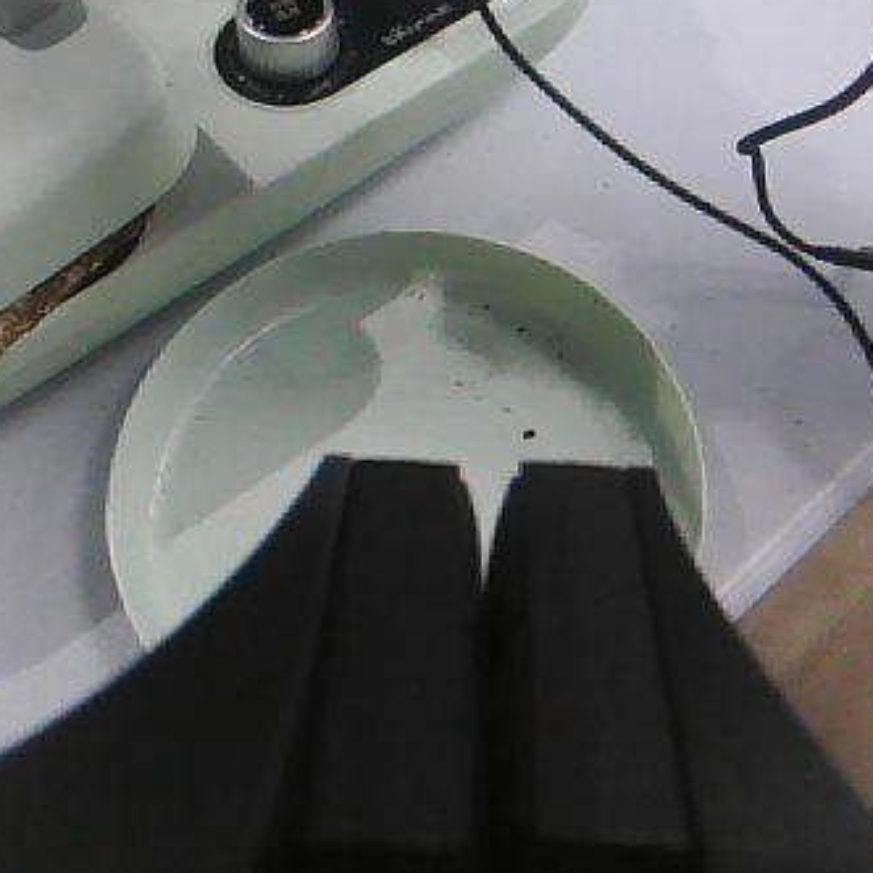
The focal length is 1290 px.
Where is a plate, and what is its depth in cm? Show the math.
Pixel: (450, 348)
Opposite edges: (113, 466), (667, 367)
Span in pixels = sqrt((667 - 113)^2 + (466 - 367)^2) = 563 px
True span: about 18.1 cm
Depth = focal length * true span / span in pixels = 1290 * 18.1 / 563 = 41.5 cm
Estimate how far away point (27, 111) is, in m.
0.358
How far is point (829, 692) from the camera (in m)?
1.185
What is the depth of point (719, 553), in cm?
41.6
